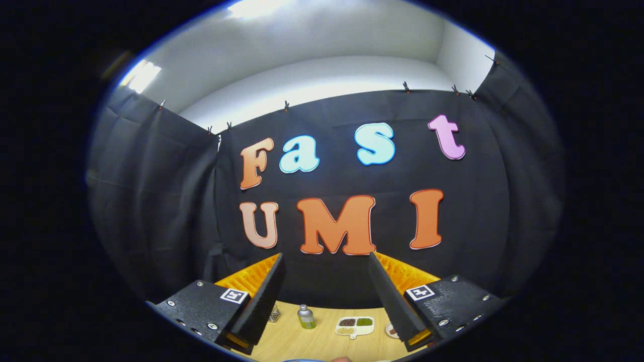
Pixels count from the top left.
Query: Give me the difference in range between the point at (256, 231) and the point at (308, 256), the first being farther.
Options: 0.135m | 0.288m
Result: 0.135m
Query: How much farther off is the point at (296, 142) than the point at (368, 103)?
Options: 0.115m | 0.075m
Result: 0.115m
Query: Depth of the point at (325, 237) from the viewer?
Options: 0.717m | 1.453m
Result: 0.717m
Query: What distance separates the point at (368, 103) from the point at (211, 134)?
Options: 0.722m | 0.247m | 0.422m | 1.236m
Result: 1.236m
